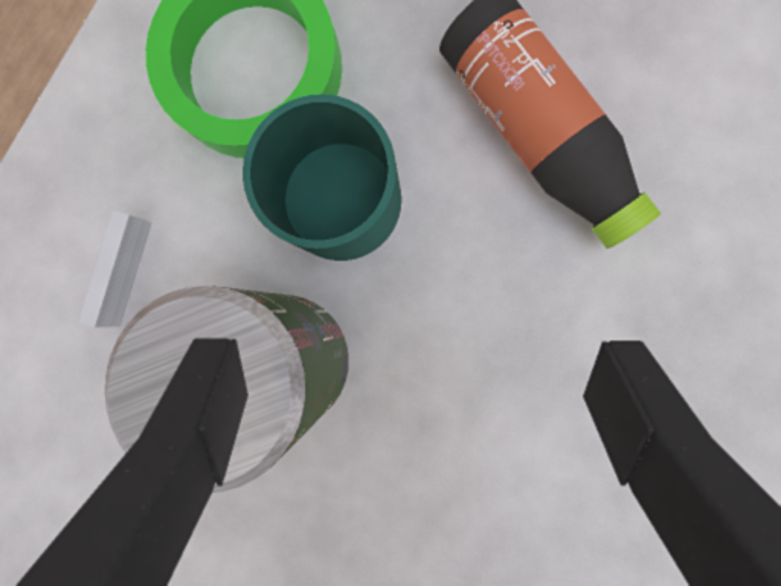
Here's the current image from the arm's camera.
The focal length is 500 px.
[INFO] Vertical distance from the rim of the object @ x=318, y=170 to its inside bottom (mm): 56 mm
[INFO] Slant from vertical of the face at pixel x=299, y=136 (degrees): 0°
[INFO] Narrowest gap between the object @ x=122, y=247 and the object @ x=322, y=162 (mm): 78 mm
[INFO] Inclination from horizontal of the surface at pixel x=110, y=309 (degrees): 90°
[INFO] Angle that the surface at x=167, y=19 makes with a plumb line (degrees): 90°
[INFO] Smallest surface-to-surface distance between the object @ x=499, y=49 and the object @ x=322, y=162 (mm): 54 mm
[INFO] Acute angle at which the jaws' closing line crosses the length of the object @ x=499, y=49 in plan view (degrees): 54°
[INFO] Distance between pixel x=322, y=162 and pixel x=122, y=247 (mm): 119 mm
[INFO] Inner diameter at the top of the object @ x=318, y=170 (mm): 63 mm
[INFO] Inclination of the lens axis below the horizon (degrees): 85°
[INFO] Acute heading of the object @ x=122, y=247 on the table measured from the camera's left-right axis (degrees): 73°
